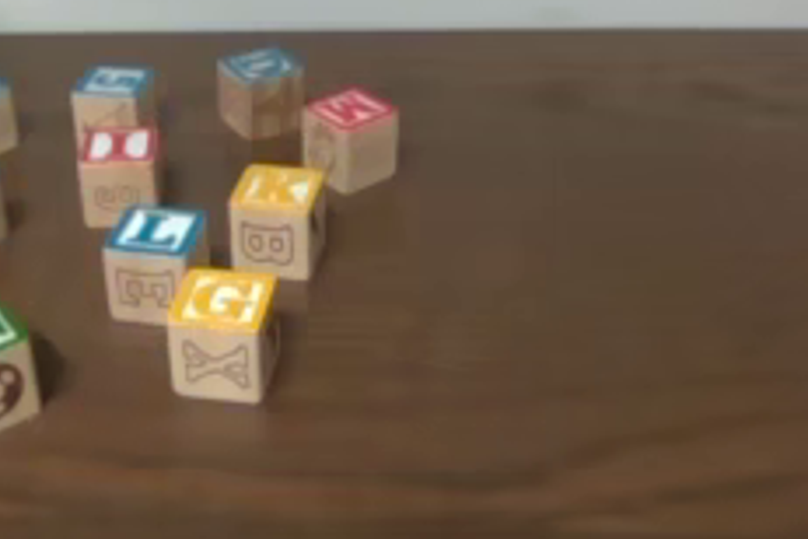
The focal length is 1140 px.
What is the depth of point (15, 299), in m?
0.417
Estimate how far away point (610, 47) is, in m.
0.584
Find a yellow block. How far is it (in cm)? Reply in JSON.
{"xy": [225, 295], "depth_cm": 35.8}
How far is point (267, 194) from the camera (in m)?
0.410
